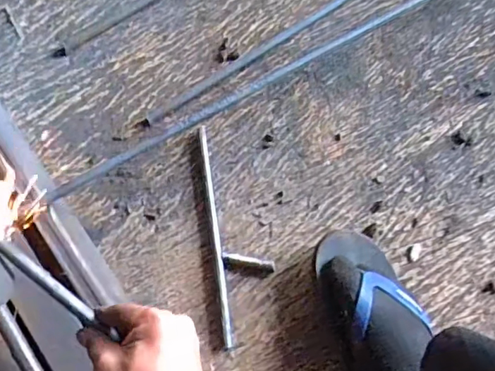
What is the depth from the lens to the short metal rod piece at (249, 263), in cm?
61.3
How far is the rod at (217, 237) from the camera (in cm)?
62.4
